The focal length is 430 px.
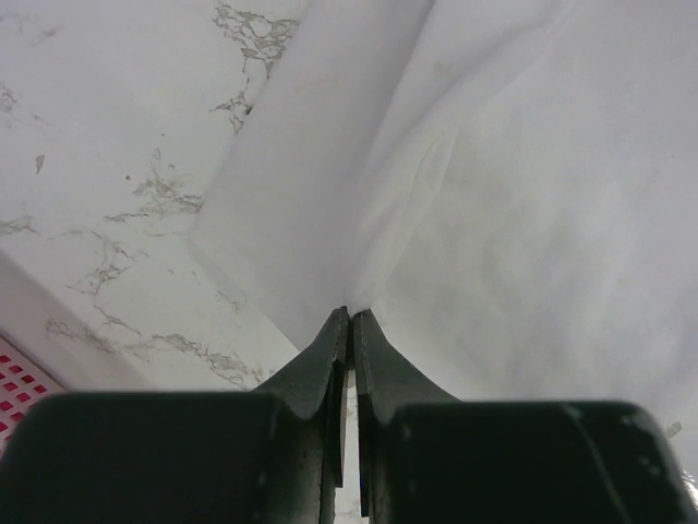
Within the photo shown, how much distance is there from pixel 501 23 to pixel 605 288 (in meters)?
0.14

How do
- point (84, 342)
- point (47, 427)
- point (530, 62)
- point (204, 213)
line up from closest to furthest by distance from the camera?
point (47, 427) → point (530, 62) → point (204, 213) → point (84, 342)

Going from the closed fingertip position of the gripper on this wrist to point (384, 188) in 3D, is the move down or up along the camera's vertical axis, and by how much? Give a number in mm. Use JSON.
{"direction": "up", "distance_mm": 59}

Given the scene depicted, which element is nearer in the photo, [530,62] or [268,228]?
[530,62]

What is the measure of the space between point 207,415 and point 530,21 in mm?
229

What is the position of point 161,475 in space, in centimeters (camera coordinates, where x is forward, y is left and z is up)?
(3.0, 1.4, -1.5)

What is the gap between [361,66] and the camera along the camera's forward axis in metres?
0.22

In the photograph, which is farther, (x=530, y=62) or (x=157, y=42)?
(x=157, y=42)

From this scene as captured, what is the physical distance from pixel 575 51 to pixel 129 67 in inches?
9.37

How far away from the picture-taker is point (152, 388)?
29.4cm

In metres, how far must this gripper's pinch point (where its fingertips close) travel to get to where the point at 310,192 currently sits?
0.11

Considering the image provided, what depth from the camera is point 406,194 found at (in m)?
0.23

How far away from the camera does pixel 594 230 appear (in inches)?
8.67

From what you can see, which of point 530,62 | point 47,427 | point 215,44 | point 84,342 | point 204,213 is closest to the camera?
point 47,427

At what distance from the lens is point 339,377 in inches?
3.43

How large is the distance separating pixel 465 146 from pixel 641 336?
14.0 centimetres

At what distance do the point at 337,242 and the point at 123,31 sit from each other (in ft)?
0.55

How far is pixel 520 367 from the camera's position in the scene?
0.24 metres

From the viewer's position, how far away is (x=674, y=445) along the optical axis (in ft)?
0.79

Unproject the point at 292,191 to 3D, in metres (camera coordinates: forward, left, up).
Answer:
(0.243, 0.035, 0.041)

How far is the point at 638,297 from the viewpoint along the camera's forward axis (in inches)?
8.84

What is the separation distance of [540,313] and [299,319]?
5.45 inches

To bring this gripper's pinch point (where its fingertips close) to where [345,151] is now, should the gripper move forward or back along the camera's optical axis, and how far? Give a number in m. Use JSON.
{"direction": "forward", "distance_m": 0.083}

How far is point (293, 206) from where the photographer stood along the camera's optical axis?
0.24m

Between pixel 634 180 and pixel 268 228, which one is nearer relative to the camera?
pixel 634 180

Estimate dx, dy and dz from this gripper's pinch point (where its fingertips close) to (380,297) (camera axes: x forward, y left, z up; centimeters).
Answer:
(10.1, -1.6, -0.1)

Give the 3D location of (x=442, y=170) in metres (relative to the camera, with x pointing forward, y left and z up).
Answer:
(0.226, -0.046, 0.049)
